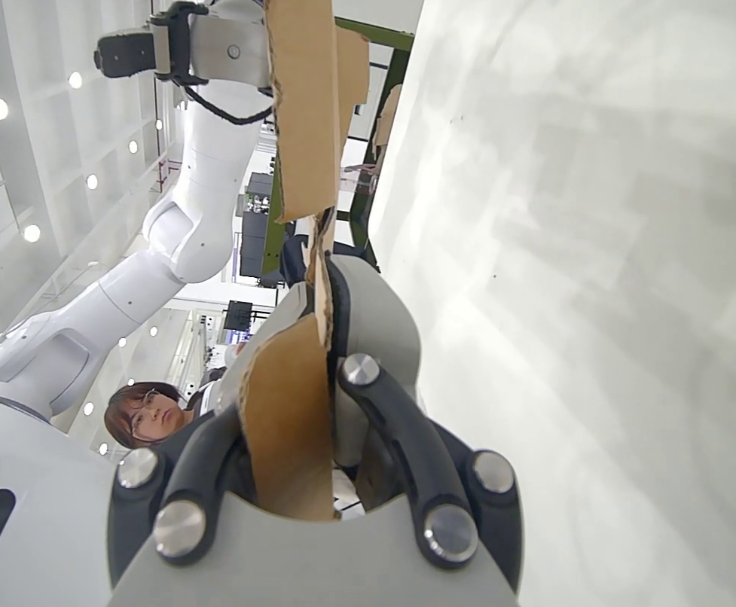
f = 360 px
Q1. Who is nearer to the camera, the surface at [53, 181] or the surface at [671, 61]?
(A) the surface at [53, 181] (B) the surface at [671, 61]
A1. (B)

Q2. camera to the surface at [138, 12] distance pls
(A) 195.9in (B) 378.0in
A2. (A)

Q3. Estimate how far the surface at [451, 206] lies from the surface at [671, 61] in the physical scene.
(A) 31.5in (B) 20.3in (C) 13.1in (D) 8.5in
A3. (D)

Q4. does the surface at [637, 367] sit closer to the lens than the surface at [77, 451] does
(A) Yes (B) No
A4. (A)

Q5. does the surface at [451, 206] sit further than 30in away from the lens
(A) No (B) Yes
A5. (A)

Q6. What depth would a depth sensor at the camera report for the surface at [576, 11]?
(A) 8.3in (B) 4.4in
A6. (A)

